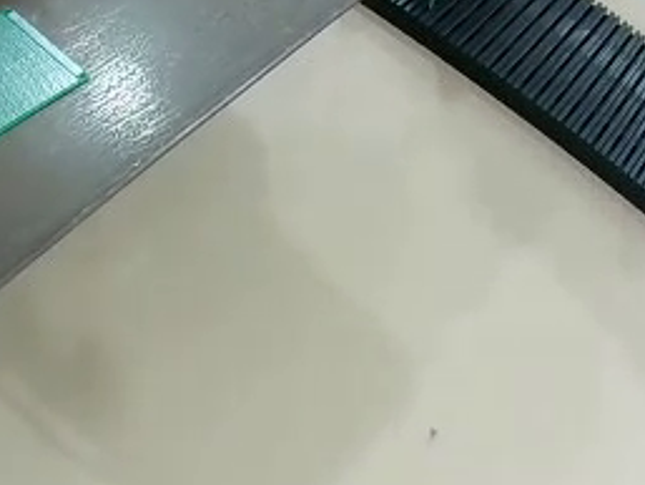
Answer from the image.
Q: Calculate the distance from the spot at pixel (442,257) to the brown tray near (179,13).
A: 27.0cm
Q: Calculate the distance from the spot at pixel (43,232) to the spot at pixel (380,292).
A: 28.1cm
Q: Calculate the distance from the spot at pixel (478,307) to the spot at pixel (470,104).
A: 19.6cm
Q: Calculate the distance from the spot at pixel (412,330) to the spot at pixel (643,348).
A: 19.7cm
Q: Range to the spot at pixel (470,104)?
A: 77.4cm
